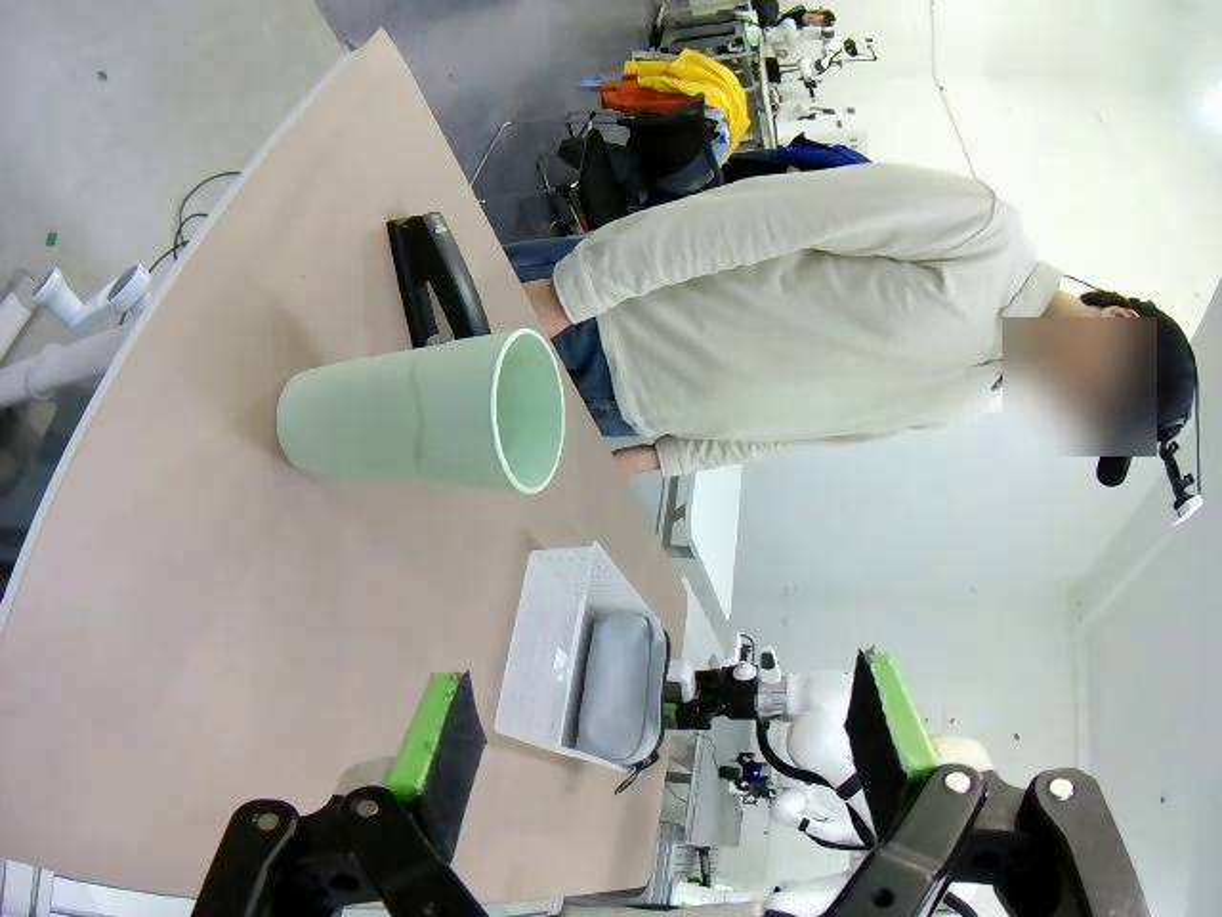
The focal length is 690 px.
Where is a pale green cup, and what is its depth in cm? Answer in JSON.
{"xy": [464, 411], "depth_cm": 32.5}
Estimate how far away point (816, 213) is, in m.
0.742
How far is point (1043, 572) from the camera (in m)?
3.495
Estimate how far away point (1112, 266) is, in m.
3.384
